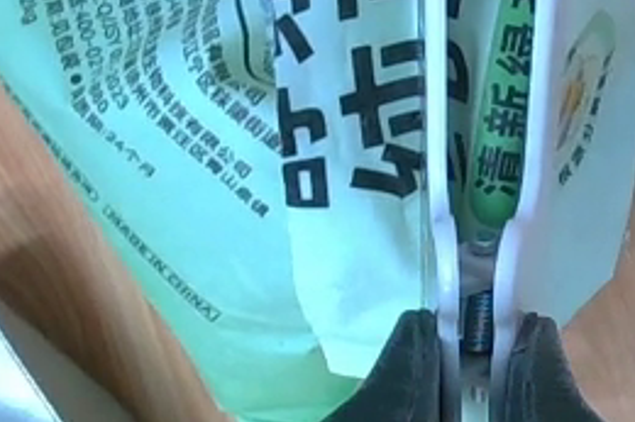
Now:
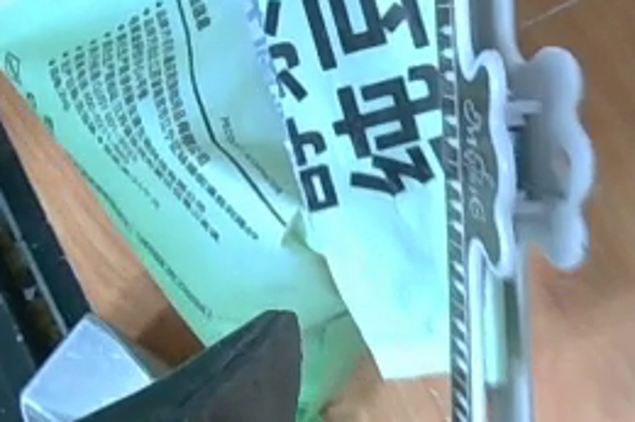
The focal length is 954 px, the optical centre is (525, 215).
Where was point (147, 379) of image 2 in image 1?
out of view
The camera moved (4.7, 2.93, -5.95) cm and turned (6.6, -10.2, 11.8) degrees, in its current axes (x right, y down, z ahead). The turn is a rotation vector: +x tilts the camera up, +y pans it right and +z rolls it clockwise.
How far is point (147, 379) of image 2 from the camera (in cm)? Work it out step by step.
Match in image 1: out of view, so can't triangulate
Depth by eye ≈ 31.7 cm
